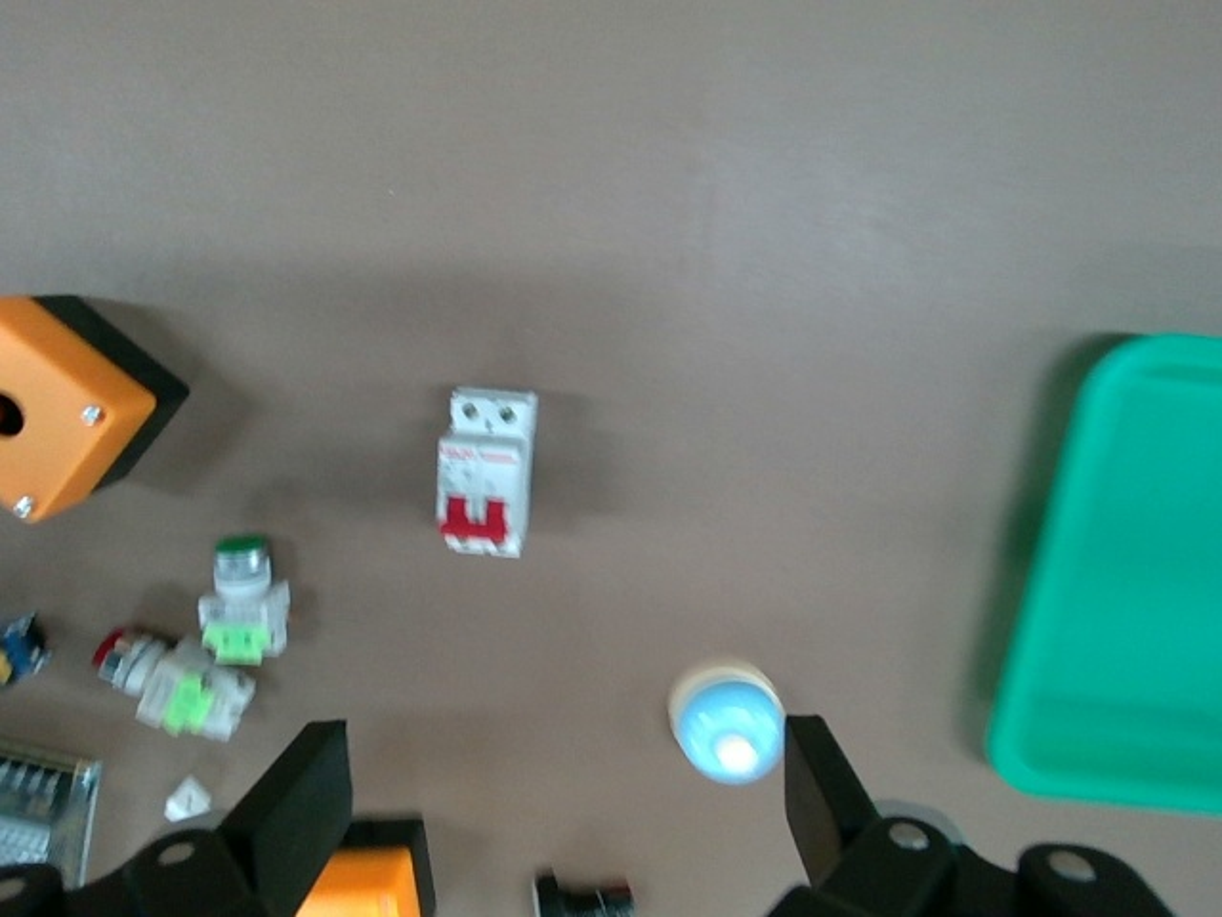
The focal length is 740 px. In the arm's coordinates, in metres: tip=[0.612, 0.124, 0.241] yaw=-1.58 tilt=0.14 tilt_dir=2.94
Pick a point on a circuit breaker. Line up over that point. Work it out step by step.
Circuit breaker: pixel (485, 453)
Going straight down, the gripper lands at: (602, 459)
Gap right in the picture: about -0.050 m
Gap up in the picture: about 0.020 m
Picture right, in the arm's axes = (cos(yaw), sin(yaw)) = (cos(-1.58), sin(-1.58)) = (-0.009, -1.000)
Picture up, in the arm's axes = (-sin(yaw), cos(yaw)) = (1.000, -0.009)
Move = gap right * picture right + gap up * picture up = -0.050 * (-0.009, -1.000) + 0.020 * (1.000, -0.009) = (0.020, 0.050) m
New position = tip + move = (0.612, 0.124) + (0.020, 0.050) = (0.632, 0.174) m
Distance to move = sqrt(0.020^2 + 0.050^2) = 0.054 m
Lined up before moving (within 0.02 m)? 0.054 >= 0.02, so no
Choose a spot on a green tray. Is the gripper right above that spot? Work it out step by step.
Green tray: pixel (1110, 696)
Going straight down, the gripper lands at: (602, 459)
Gap right in the picture: about 0.299 m
Gap up in the picture: about -0.149 m
Picture right, in the arm's axes = (cos(yaw), sin(yaw)) = (cos(-1.58), sin(-1.58)) = (-0.009, -1.000)
Picture up, in the arm's axes = (-sin(yaw), cos(yaw)) = (1.000, -0.009)
Move = gap right * picture right + gap up * picture up = 0.299 * (-0.009, -1.000) + (-0.149) * (1.000, -0.009) = (-0.152, -0.298) m
New position = tip + move = (0.612, 0.124) + (-0.152, -0.298) = (0.460, -0.174) m
Distance to move = sqrt((-0.152)^2 + (-0.298)^2) = 0.335 m
Lined up (within 0.02 m)? 0.335 >= 0.02, so no
